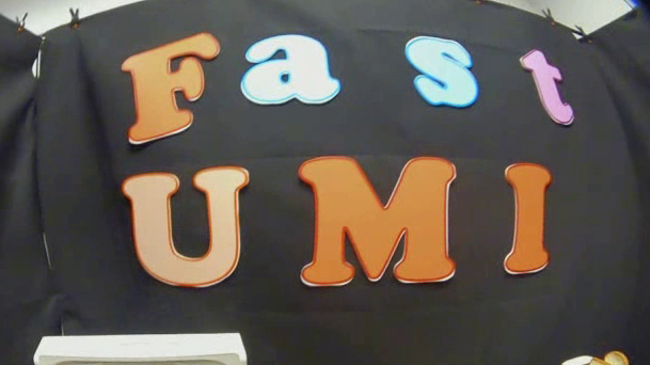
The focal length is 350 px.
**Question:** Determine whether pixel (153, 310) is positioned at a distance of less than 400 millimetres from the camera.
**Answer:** no

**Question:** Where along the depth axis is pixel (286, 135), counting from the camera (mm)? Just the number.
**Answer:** 792

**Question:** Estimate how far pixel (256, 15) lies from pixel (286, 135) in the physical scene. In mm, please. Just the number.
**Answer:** 432

